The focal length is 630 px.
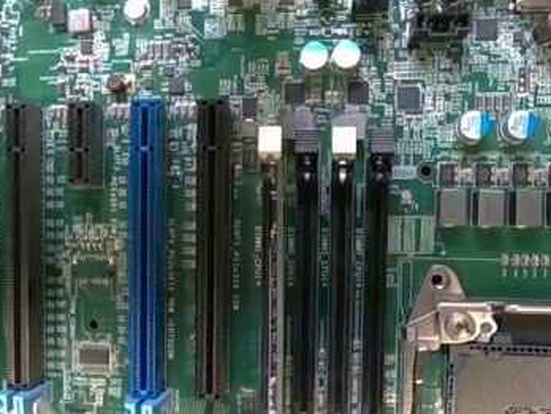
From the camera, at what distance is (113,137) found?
0.197 m

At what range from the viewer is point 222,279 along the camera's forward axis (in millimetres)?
187

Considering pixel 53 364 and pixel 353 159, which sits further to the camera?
pixel 53 364

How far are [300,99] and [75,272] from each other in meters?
0.090

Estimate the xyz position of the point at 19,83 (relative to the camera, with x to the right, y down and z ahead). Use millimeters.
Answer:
(-83, -40, 200)

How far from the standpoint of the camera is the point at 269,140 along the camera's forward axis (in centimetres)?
17.6

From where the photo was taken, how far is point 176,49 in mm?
197

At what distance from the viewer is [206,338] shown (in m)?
0.187

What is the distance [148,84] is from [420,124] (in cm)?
8.4

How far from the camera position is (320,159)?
0.191m

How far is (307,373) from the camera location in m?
0.189

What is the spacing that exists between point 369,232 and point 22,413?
11.9 centimetres

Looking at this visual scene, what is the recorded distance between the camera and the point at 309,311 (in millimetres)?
189

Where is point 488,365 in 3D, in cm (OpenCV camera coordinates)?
(6.3, 4.7, 18.6)

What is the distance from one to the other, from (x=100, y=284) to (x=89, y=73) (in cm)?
6.8

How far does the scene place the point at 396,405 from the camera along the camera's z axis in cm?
18.8

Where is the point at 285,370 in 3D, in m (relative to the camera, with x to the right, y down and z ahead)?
(0.003, 0.050, 0.189)

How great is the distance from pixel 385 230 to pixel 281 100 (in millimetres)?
50

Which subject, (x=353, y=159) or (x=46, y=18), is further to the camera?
(x=46, y=18)

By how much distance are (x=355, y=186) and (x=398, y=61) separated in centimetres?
3.9
